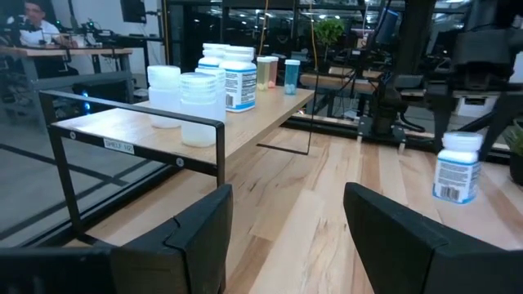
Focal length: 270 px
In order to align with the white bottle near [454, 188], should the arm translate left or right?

Right

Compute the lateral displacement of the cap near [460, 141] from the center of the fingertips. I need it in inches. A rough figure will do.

9 in right

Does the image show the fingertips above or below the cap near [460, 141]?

Below

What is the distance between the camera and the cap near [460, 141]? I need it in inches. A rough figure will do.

~12 in

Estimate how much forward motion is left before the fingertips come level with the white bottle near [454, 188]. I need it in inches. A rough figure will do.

~7 in

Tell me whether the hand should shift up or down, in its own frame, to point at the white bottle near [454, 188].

Down

